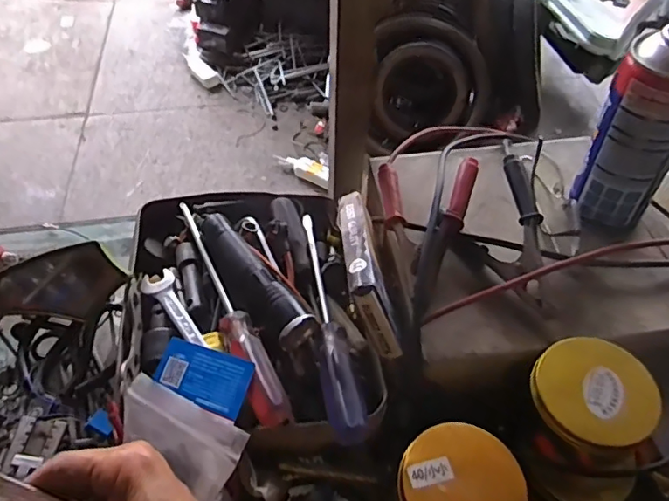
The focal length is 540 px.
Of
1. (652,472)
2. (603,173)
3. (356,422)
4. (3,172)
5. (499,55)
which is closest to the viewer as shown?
(356,422)

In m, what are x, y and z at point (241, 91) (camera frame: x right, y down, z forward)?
(-0.424, -0.727, 2.455)

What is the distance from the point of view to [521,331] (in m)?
0.422

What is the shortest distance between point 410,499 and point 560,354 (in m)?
0.154

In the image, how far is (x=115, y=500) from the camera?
27.7 centimetres

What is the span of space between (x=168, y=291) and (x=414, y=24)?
191.6 cm

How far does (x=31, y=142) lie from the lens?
221.7 cm

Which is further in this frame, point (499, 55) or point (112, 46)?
point (112, 46)

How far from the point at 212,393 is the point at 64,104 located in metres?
2.351

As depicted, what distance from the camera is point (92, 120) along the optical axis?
2.287m

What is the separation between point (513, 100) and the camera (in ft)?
7.981

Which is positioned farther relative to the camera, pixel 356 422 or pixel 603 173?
pixel 603 173

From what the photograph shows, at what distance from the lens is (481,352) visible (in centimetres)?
41.5

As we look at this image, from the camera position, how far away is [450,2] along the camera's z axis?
7.696ft

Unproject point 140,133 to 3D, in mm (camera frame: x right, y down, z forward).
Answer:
(-818, -495, 2267)

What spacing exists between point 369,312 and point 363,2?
260mm

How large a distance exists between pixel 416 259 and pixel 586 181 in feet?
0.566

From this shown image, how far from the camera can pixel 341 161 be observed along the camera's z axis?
0.540 meters

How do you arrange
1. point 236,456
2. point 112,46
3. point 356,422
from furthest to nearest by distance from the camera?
1. point 112,46
2. point 356,422
3. point 236,456

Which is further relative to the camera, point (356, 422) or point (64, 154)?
point (64, 154)

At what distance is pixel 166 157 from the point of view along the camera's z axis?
219.5 cm

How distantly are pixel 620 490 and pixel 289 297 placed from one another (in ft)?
0.933

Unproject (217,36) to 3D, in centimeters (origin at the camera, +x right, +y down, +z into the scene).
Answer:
(-57.1, -104.2, 261.6)
